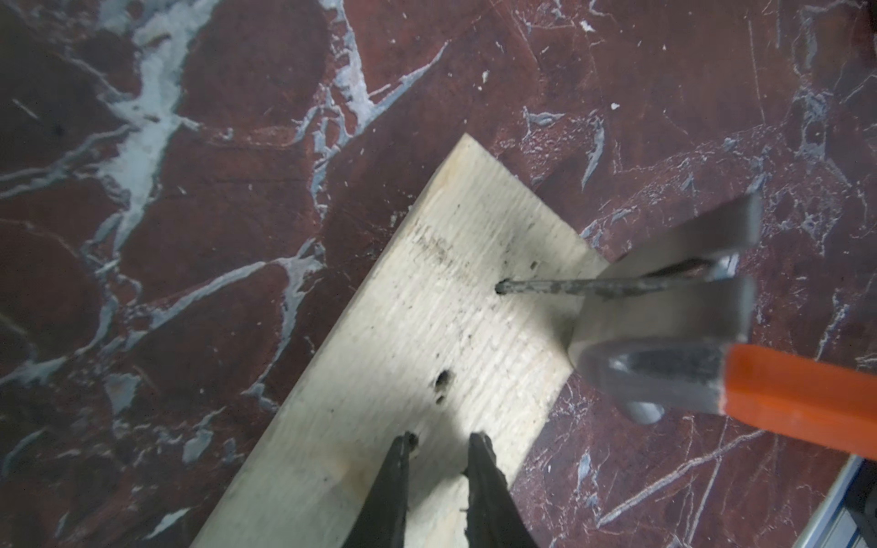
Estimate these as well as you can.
I need the distance between the fingertips and the wooden board at <417, 341>. Tell me briefly. Answer: About 3.1 cm straight-line.
